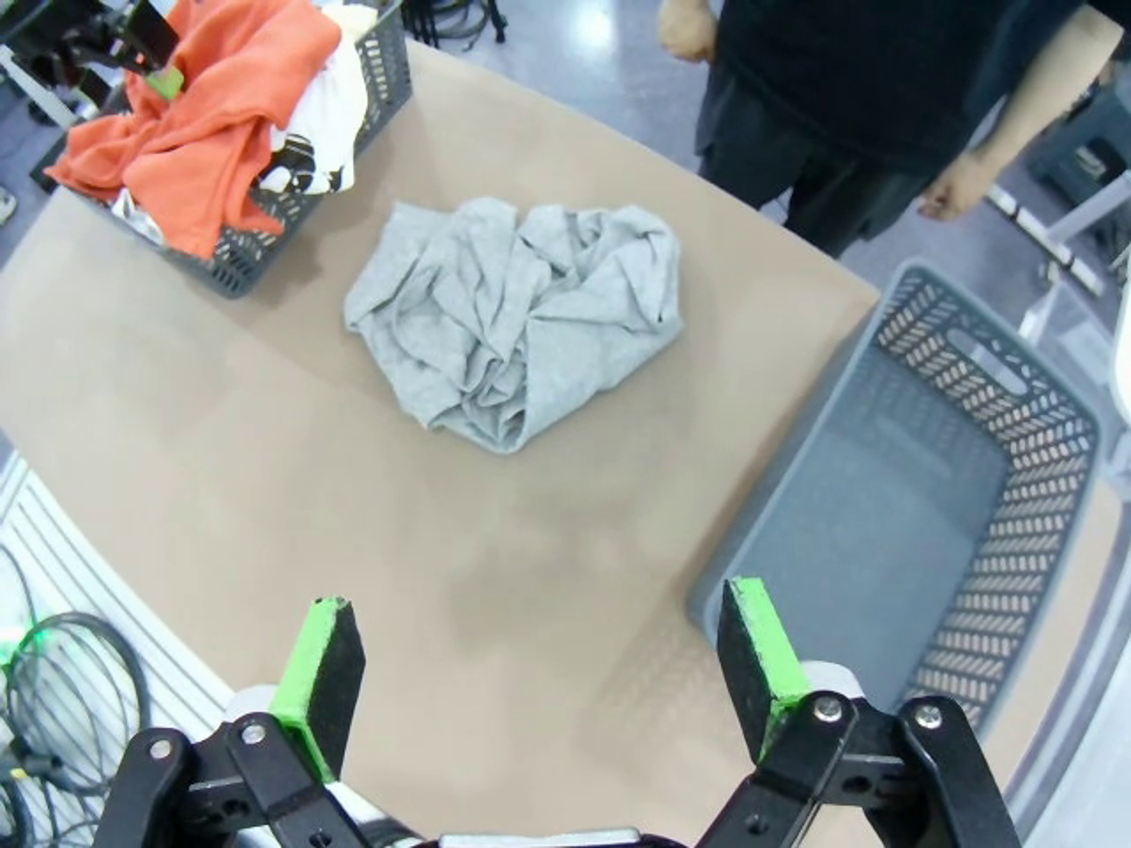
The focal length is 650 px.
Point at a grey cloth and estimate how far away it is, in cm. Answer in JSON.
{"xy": [497, 322], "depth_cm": 46.6}
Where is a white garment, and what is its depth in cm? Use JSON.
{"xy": [311, 159], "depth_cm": 42.0}
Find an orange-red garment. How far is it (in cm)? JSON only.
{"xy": [189, 154], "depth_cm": 35.6}
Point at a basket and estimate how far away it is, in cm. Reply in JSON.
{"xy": [905, 529], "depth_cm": 47.9}
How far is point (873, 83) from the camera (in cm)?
54.5
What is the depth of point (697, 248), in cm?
52.8
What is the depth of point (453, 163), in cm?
54.5
